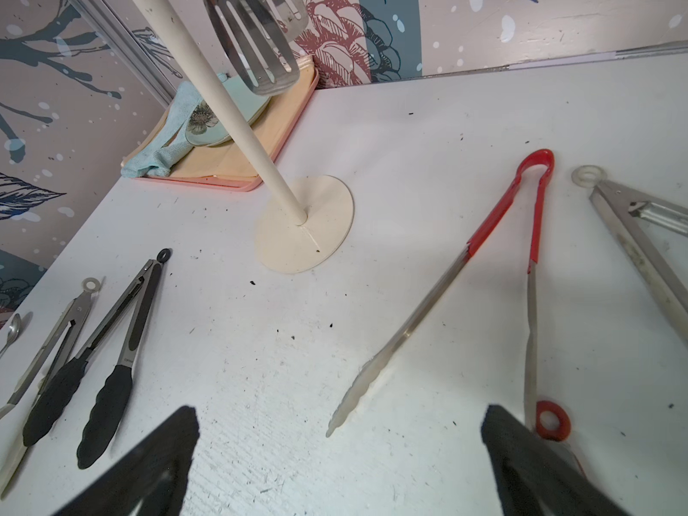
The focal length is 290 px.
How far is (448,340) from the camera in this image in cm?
24.9

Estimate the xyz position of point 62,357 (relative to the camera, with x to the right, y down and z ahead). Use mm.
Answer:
(-393, 130, 396)

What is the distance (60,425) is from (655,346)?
1.952 feet

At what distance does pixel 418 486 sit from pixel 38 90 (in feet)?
2.779

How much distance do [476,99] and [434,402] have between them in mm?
338

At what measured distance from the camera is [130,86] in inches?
25.99

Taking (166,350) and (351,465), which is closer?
(351,465)

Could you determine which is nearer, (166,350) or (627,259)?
(627,259)

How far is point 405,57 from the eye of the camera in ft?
1.486

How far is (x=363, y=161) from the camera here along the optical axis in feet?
1.261

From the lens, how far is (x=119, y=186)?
60.0cm

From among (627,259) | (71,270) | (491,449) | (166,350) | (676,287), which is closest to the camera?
(491,449)

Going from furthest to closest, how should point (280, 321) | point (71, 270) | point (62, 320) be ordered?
point (71, 270) > point (62, 320) > point (280, 321)

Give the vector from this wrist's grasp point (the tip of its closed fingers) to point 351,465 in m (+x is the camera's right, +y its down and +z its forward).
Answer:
(0.007, 0.104, 0.135)

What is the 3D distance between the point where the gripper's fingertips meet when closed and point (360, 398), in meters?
0.169

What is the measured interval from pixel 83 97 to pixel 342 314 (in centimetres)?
72.6

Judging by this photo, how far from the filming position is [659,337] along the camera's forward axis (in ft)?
0.671

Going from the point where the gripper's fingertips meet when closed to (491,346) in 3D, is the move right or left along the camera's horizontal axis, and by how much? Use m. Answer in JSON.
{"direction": "right", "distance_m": 0.120}

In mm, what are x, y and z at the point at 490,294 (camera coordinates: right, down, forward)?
(127, 30, 255)

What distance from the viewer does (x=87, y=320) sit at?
42.9 centimetres

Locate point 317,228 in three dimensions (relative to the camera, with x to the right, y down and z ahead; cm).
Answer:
(-3.2, -3.4, 35.2)

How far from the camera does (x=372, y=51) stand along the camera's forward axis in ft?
1.531

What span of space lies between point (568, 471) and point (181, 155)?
63.2 centimetres

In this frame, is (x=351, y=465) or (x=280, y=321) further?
(x=280, y=321)

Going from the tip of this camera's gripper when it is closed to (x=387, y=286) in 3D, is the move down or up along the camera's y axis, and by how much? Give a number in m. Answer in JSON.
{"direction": "up", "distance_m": 0.023}

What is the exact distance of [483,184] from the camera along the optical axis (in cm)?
30.9

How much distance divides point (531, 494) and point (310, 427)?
0.213 meters
